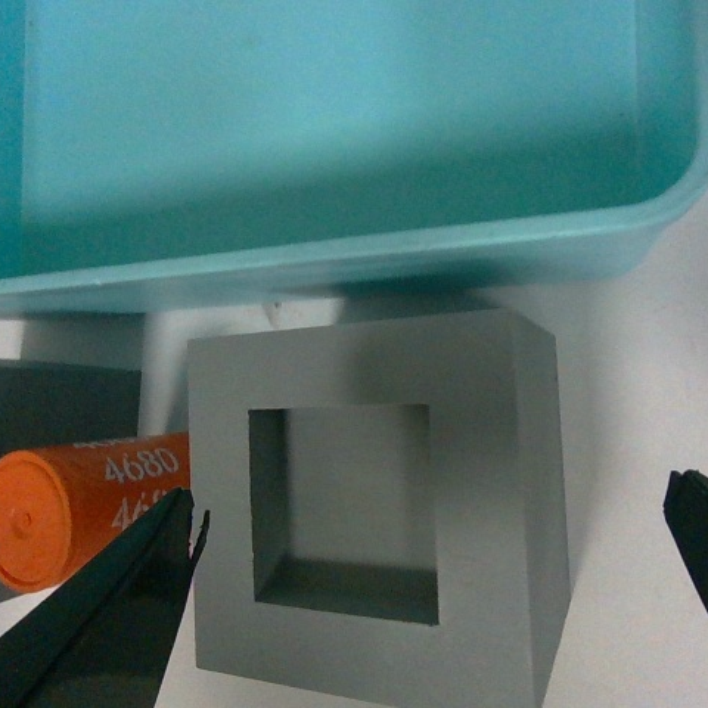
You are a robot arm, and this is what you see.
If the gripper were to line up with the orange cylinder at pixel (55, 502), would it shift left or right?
Left

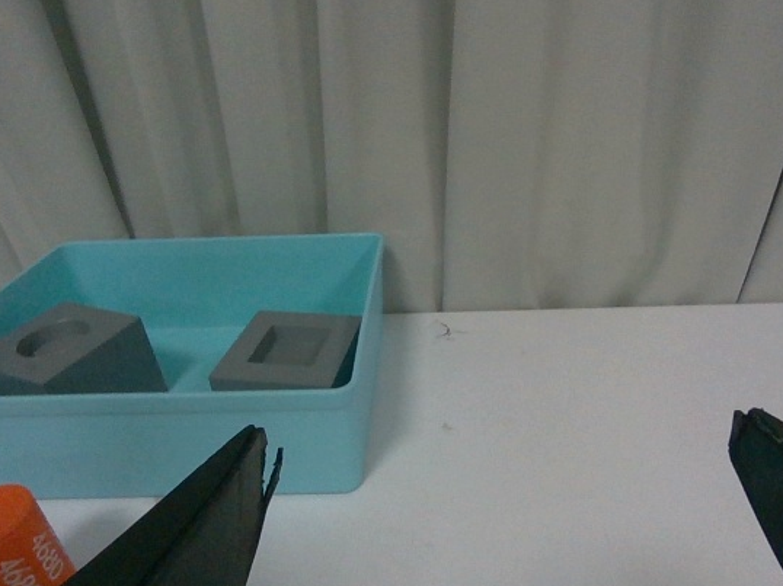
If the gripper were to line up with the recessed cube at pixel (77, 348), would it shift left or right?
Left

